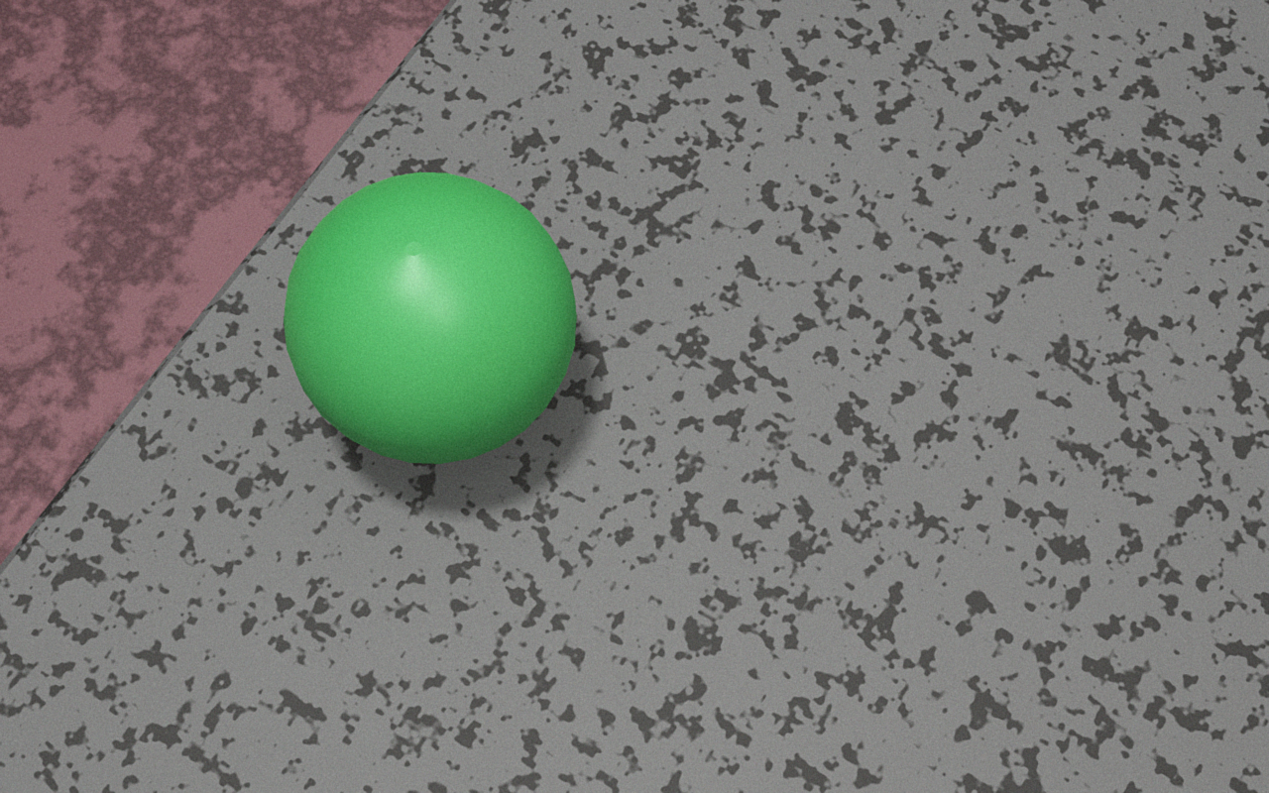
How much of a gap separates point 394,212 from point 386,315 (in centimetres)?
1.4

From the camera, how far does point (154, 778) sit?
0.739 feet

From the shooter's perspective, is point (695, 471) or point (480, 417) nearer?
point (480, 417)

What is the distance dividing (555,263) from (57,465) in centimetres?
111.0

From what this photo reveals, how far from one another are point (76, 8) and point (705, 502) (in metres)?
1.315

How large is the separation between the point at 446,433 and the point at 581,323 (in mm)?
41

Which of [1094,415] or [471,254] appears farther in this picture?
[1094,415]

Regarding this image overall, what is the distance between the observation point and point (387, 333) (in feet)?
0.693

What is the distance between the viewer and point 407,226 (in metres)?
0.214

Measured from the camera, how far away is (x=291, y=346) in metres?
0.222

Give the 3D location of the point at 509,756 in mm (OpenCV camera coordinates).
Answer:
(-17, 49, 226)

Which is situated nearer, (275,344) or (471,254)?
(471,254)

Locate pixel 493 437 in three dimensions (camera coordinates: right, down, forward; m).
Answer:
(-0.019, 0.005, 0.224)

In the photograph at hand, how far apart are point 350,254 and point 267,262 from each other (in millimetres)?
47

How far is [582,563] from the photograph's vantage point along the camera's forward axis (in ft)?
0.779

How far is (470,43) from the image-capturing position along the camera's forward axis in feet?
0.895

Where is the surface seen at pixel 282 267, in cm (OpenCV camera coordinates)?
(-5.4, -2.0, 25.6)

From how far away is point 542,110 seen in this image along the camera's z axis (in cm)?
26.8

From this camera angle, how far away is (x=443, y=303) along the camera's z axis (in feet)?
0.693

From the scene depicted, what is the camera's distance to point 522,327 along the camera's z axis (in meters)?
0.216

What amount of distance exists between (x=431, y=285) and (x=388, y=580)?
0.048 metres
